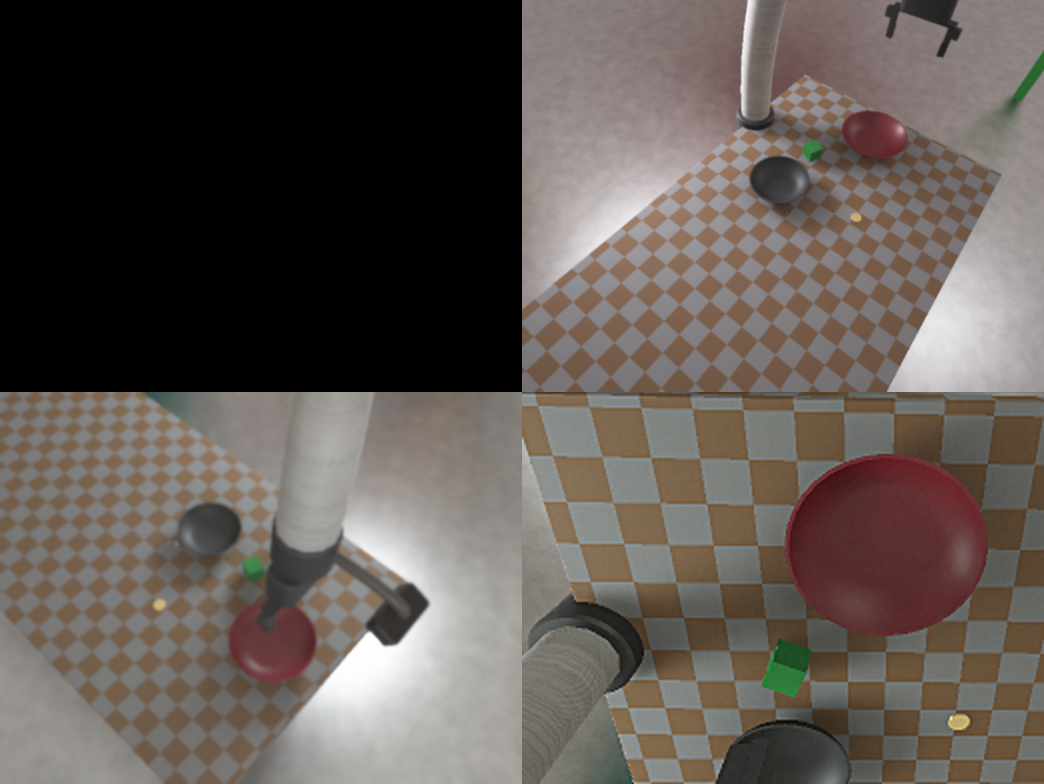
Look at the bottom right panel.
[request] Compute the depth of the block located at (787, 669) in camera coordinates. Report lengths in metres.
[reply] 0.405 metres.
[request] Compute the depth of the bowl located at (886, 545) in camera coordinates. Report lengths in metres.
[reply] 0.355 metres.
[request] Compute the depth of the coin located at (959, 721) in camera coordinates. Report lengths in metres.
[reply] 0.444 metres.
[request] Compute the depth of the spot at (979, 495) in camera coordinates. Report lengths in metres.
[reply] 0.322 metres.
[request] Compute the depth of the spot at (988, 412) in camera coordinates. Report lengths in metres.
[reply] 0.289 metres.
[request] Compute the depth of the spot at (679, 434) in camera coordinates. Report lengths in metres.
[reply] 0.345 metres.
